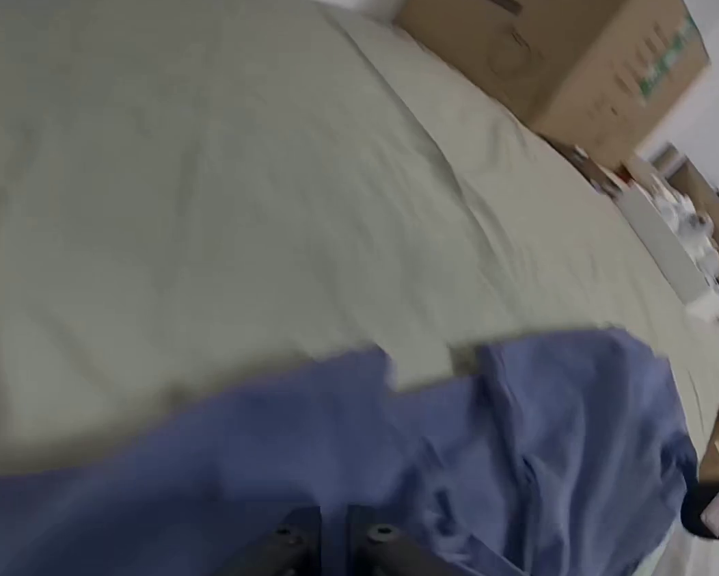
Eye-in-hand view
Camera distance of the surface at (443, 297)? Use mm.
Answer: The camera sees the surface at (443, 297) at a depth of 225 mm.
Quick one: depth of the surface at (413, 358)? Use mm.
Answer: Measured from the camera, the surface at (413, 358) is 187 mm away.
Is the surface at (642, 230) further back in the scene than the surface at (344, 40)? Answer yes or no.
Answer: yes
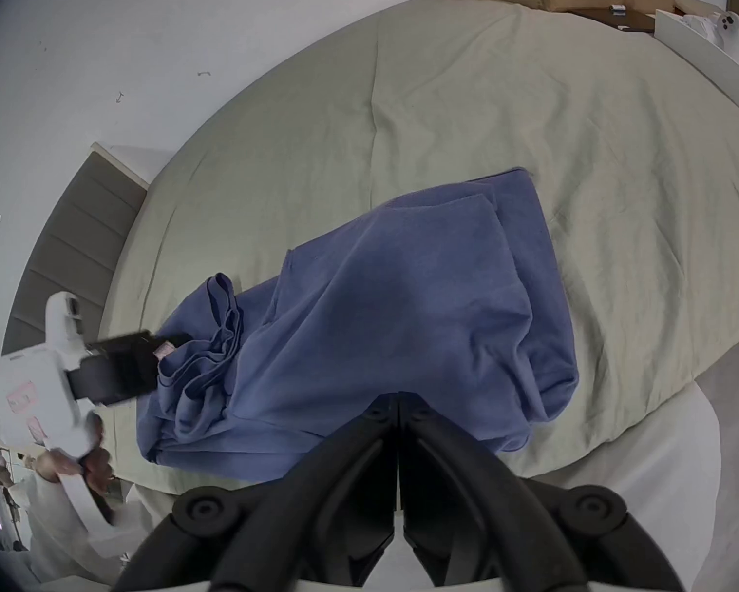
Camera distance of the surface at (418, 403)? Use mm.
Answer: The camera sees the surface at (418, 403) at a depth of 93 mm.
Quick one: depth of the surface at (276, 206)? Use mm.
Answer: Measured from the camera, the surface at (276, 206) is 301 mm away.
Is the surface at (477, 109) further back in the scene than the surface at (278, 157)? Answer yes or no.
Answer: no
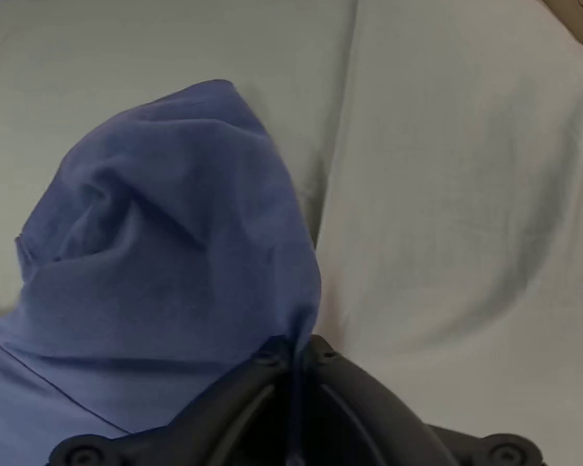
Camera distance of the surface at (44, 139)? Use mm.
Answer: The camera sees the surface at (44, 139) at a depth of 149 mm.
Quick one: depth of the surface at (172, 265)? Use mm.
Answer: Measured from the camera, the surface at (172, 265) is 130 mm away.
